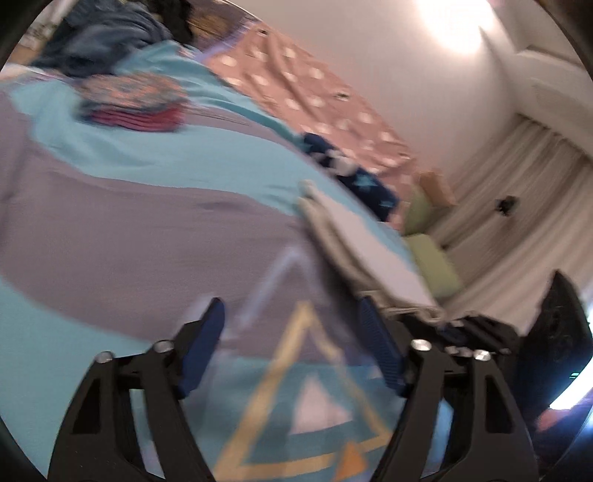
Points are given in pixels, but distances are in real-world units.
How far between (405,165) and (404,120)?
335 mm

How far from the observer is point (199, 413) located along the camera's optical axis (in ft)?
0.268

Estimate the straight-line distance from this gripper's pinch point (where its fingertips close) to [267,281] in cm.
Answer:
4.6

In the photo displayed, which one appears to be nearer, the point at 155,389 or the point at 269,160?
the point at 155,389

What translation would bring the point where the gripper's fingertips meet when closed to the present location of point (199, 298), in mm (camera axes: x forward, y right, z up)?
(6, -61, -2)

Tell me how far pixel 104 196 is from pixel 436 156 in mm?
1968

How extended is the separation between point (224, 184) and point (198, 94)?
1.589 feet

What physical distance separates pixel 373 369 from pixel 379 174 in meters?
1.292

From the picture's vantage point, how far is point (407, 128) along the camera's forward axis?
4.350ft

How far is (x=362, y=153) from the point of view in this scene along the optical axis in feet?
3.935

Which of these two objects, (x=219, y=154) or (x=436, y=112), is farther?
(x=436, y=112)

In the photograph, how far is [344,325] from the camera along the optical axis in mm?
189

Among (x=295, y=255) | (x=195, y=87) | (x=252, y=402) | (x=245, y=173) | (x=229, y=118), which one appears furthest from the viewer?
(x=195, y=87)

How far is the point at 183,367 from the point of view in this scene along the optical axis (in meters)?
0.064

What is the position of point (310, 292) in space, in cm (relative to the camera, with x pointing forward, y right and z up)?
(19.1, 1.4, -4.4)

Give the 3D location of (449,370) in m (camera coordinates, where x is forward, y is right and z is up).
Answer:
(0.058, 0.056, -0.047)

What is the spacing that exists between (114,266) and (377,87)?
5.158ft

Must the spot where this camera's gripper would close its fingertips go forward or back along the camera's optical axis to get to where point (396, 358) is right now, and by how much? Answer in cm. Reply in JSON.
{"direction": "back", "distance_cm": 6.1}

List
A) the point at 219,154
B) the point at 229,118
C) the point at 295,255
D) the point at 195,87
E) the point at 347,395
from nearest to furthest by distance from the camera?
the point at 347,395 → the point at 295,255 → the point at 219,154 → the point at 229,118 → the point at 195,87

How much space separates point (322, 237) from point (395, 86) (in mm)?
1499

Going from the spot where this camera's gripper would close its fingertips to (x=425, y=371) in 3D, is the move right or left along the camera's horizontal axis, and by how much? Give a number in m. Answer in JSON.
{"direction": "right", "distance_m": 0.044}

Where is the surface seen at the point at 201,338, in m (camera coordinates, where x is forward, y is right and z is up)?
(0.082, -0.038, -0.040)

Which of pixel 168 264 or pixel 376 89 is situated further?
pixel 376 89

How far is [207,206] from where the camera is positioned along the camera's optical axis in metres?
0.206

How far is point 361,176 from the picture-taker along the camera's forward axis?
0.626 m

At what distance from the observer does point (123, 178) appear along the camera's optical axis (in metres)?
0.201

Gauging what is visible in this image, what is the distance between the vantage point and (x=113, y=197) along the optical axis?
172mm
